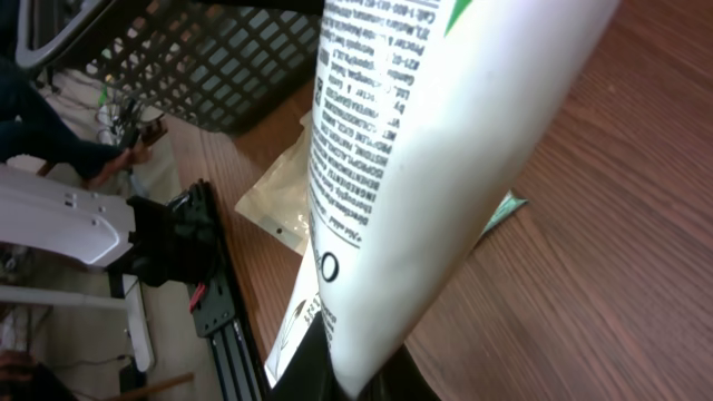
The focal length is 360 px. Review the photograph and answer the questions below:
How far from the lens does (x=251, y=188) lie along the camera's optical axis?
534 millimetres

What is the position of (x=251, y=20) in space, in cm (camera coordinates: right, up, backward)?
(-13.5, 23.7, -47.6)

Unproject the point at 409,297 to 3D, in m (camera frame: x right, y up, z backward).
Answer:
(0.010, -0.018, -0.065)

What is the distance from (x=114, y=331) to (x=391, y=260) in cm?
246.8

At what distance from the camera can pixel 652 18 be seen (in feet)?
1.307

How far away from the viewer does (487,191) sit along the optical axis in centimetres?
5.9

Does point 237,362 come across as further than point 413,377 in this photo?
Yes

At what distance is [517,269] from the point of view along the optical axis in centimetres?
36.9

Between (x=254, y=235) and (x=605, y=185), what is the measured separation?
44.2 cm

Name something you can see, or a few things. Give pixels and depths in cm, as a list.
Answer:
- tube [412, 145]: 5.7 cm

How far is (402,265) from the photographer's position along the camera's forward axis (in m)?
0.063

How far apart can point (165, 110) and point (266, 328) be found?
1.122ft

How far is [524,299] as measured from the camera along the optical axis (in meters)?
0.358

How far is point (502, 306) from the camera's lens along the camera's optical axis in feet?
1.191

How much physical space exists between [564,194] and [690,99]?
0.149m

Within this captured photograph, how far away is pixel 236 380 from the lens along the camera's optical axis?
0.445 meters

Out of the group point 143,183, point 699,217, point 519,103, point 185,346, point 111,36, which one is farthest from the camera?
point 143,183
